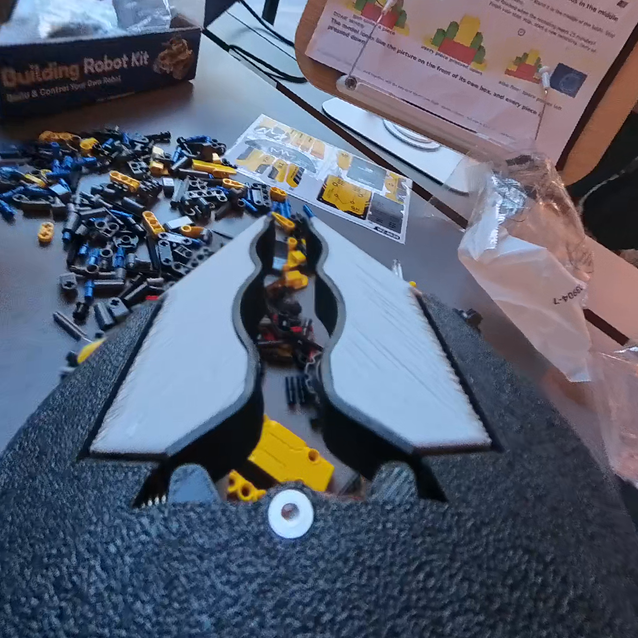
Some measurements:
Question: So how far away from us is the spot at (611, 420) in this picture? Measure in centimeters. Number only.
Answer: 28.4

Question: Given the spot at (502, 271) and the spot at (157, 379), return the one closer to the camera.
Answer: spot at (157, 379)

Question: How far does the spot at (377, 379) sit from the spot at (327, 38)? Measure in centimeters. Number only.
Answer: 41.7

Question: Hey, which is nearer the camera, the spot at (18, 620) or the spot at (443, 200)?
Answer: spot at (18, 620)

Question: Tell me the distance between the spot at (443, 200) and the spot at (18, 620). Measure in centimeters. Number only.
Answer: 46.6

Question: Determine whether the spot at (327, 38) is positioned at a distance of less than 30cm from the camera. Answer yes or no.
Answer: No

